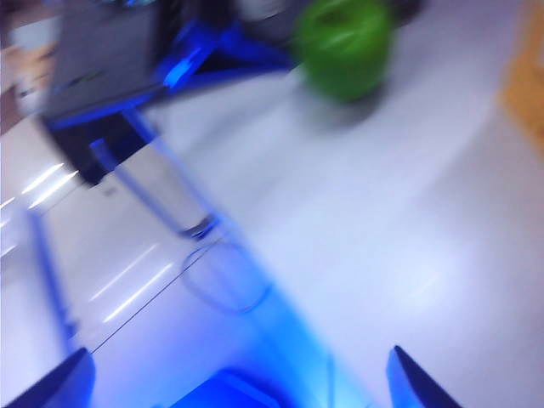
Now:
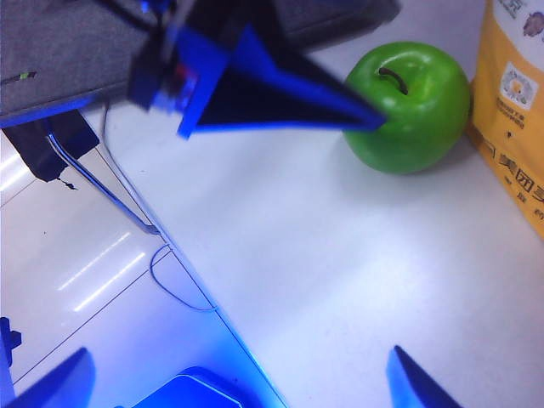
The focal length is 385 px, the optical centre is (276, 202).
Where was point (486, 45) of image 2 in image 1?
[529, 23]
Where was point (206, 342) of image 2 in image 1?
[238, 345]
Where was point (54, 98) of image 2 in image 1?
[118, 94]
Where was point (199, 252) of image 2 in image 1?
[254, 228]
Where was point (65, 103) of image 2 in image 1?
[127, 99]
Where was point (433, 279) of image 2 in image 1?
[481, 247]
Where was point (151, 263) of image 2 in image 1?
[185, 267]
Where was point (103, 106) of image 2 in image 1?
[160, 102]
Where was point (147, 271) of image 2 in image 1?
[181, 274]
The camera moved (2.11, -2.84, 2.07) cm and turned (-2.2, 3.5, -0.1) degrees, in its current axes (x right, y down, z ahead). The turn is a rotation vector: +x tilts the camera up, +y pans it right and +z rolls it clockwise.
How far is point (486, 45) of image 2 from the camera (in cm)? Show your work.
In image 1: (529, 23)
Lens distortion: small
Without the rotation = (529, 23) rotated by (2.2, -3.5, 0.1) degrees = (501, 12)
Shift in y = 12 − 45 = -33 px
Pixels from centre = 12 − 202 = -190 px
Depth = (focal length × move down − pixels from centre × move ahead) ÷ shift = (385 × (-2.84) − (-190) × 2.07) ÷ (-33) = (-1093.4 − (-393.3)) ÷ (-33) = -700.1 ÷ (-33) = 21.2 cm
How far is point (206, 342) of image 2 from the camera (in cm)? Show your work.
In image 1: (238, 345)
Lens distortion: small
Without the rotation = (238, 345) rotated by (2.2, -3.5, 0.1) degrees = (215, 329)
Shift in y = 329 − 342 = -13 px
Pixels from centre = 329 − 202 = 127 px
Depth = (focal length × move down − pixels from centre × move ahead) ÷ shift = (385 × (-2.84) − 127 × 2.07) ÷ (-13) = (-1093.4 − 262.89) ÷ (-13) = -1356.29 ÷ (-13) = 104.3 cm
